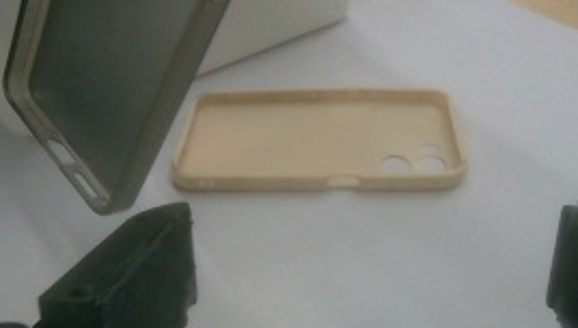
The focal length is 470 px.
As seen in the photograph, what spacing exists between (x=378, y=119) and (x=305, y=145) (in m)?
0.051

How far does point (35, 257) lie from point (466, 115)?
258 millimetres

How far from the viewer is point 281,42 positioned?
0.365 m

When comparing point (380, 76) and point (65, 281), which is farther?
point (380, 76)

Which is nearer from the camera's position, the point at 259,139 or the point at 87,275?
the point at 87,275

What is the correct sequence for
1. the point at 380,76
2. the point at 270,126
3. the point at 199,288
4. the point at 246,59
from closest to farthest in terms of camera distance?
the point at 199,288 → the point at 270,126 → the point at 380,76 → the point at 246,59

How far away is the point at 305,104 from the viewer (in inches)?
12.36

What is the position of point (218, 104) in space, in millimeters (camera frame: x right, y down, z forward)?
(-45, -39, 321)

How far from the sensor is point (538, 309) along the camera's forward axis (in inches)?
7.67

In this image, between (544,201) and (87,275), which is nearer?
(87,275)

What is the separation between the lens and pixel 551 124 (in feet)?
0.913

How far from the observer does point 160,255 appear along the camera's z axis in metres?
0.082

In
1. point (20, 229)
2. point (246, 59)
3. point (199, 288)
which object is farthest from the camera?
point (246, 59)

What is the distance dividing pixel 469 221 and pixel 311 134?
0.108 meters

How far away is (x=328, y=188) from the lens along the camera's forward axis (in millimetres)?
259

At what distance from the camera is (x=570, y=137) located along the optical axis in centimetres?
26.8

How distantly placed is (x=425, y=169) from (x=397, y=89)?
0.068m

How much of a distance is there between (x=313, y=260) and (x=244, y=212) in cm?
4.9

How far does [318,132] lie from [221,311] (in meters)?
0.128

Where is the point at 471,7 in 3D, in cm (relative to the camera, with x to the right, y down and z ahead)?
(15.4, -13.1, 39.1)

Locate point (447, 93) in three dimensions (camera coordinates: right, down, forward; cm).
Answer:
(10.3, -4.5, 29.9)

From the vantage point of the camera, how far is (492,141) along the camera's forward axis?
273mm

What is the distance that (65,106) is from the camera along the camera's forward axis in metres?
0.201
